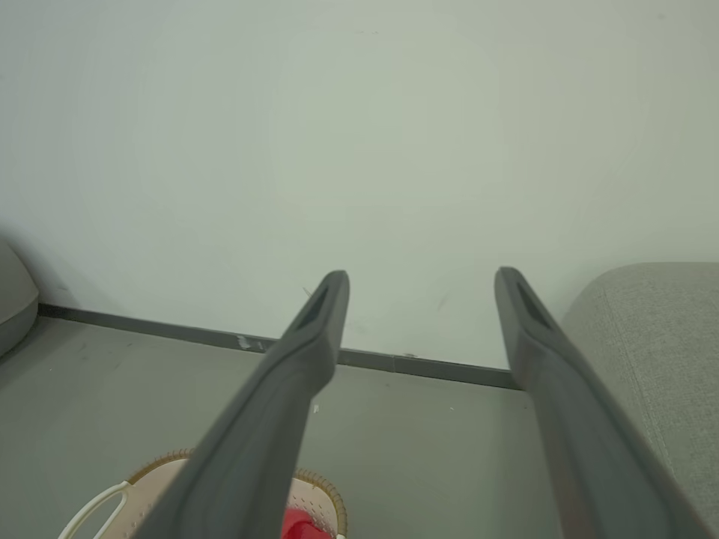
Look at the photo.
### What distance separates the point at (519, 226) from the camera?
It's 512 millimetres away.

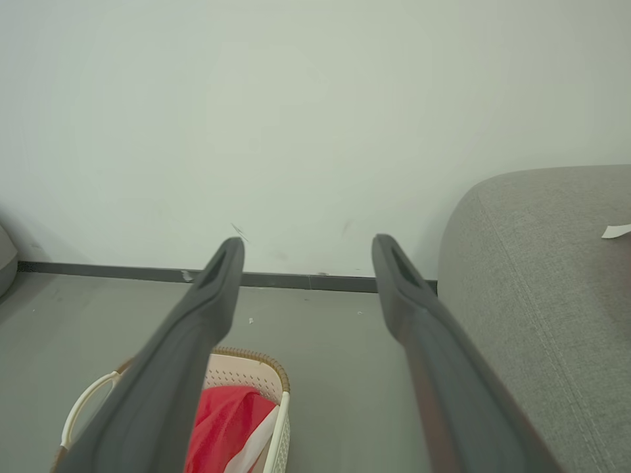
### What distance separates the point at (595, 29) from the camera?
It's 440 millimetres away.

